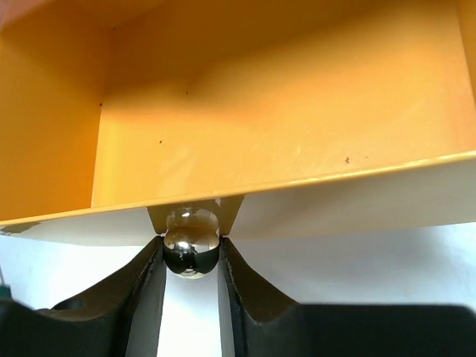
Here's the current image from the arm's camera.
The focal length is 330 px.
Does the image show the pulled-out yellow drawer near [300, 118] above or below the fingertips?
Above
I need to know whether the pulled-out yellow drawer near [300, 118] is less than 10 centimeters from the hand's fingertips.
Yes
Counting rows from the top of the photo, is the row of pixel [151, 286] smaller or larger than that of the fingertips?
Larger
